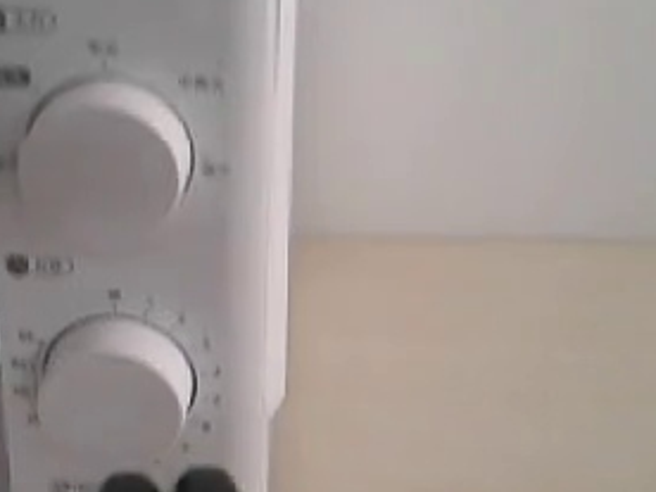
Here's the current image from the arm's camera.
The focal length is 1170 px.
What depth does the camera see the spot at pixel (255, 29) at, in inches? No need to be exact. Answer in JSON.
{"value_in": 12}

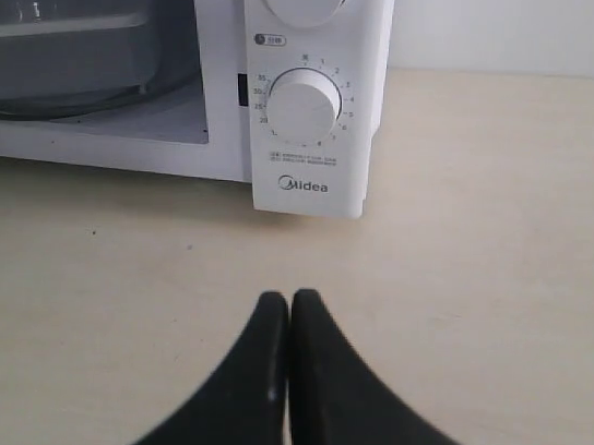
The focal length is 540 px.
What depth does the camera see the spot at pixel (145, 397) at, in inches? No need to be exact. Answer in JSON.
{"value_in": 12}

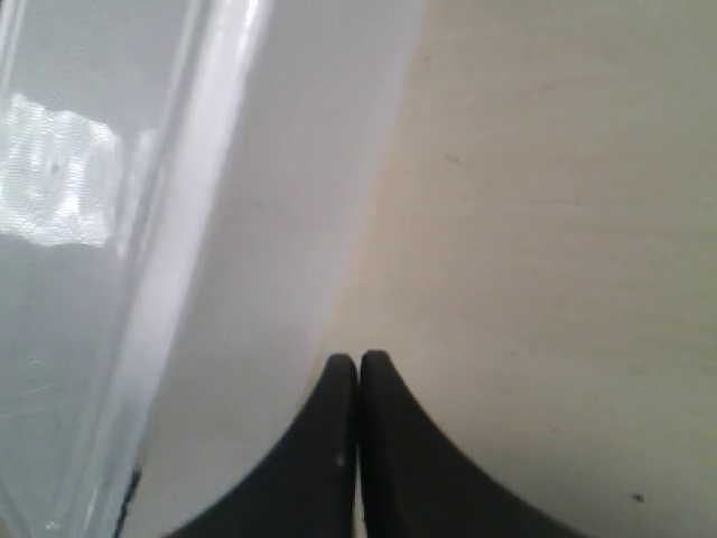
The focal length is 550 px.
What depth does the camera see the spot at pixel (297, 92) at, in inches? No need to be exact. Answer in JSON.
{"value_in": 8}

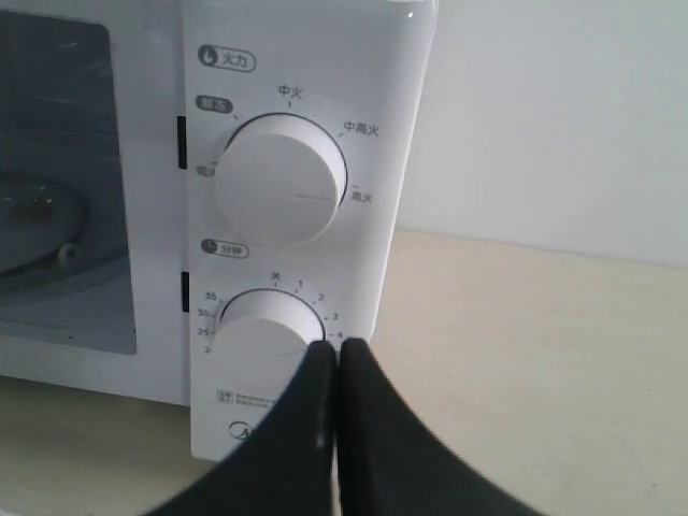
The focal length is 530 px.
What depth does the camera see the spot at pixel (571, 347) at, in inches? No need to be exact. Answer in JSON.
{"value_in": 17}

